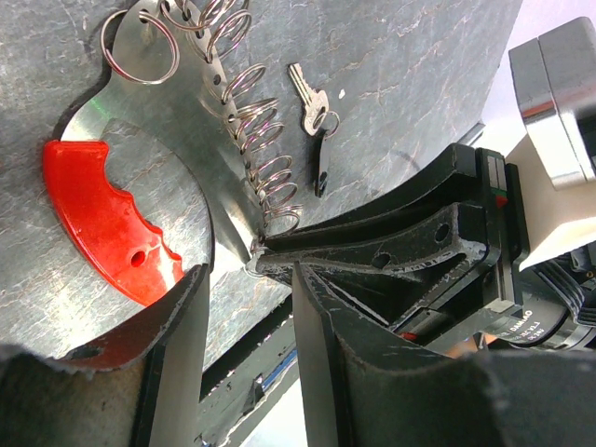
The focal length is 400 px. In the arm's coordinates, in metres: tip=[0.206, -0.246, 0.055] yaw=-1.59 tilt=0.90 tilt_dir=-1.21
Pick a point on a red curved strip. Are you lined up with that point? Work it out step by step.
Red curved strip: pixel (122, 246)
Going straight down, the gripper lands at: (165, 226)
Error right in the image ≈ -0.024 m
Error up in the image ≈ 0.005 m (measured parallel to the ground, though from here the point appears below the landing spot)
Image right, in the arm's axes = (cos(yaw), sin(yaw)) = (cos(-1.59), sin(-1.59)) = (-0.019, -1.000)
Image up, in the arm's axes = (-sin(yaw), cos(yaw)) = (1.000, -0.019)
Move = error right × image right + error up × image up = -0.024 × (-0.019, -1.000) + 0.005 × (1.000, -0.019) = (0.005, 0.024) m
New position = tip + move = (0.206, -0.246) + (0.005, 0.024) = (0.211, -0.222) m
Length of the move = √(0.005² + 0.024²) = 0.025 m
Lined up (within 0.02 m)? 0.025 ≥ 0.02, so no
